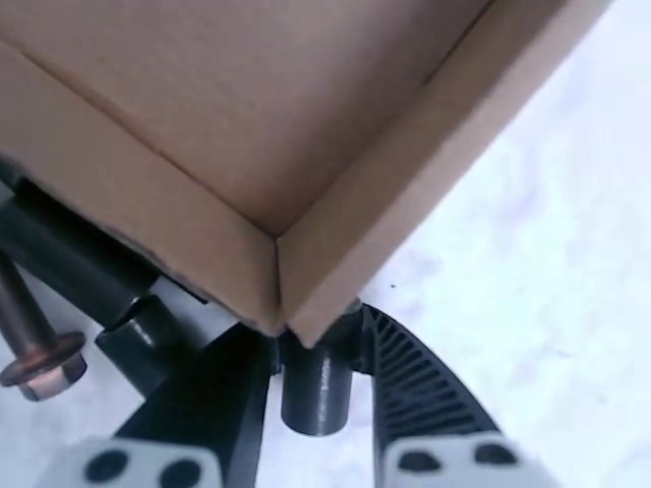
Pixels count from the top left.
| point 528,221 / the dark sleeve seen at 316,391 distance | 7.1 centimeters |
| the dark sleeve seen at 316,391 range from camera | 11.4 centimeters |
| viewer distance to point 471,113 | 7.4 centimeters |
| point 214,90 distance from lens | 10.9 centimeters |
| measured depth of point 117,234 | 8.1 centimeters |
